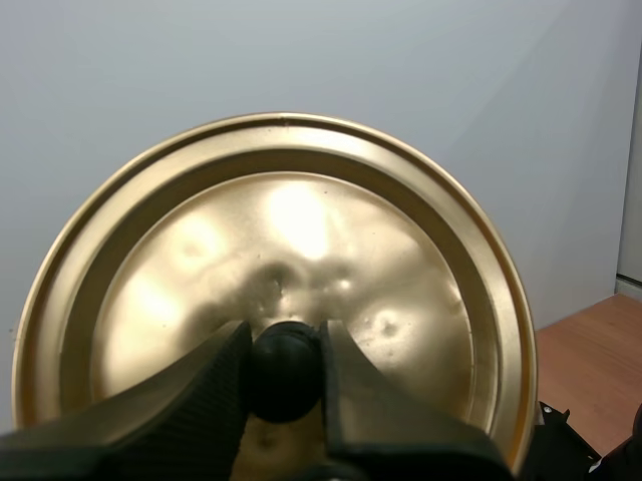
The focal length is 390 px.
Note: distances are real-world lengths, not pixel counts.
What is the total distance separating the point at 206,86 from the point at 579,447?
494 millimetres

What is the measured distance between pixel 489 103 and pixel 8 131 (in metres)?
0.532

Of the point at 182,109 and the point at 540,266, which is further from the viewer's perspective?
the point at 540,266

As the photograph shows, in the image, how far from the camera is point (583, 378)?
23.18 inches

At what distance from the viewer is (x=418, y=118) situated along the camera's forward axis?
0.485 m

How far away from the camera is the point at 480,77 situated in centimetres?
49.9

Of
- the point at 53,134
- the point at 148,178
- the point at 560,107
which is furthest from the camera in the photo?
the point at 560,107

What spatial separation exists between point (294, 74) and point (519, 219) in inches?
16.08

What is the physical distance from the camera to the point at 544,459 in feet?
1.158

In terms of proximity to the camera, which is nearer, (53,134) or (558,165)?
(53,134)

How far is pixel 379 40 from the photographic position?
435 millimetres

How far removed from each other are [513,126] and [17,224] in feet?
1.958

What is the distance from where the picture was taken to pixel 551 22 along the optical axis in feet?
1.674

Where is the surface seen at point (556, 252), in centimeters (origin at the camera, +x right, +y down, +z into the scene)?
(38.6, 2.1, 65.6)

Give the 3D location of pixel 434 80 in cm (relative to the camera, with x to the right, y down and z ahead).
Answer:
(13.1, -19.6, 47.7)

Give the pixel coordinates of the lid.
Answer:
[302, 221]

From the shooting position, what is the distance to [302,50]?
40.8cm

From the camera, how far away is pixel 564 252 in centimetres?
66.3
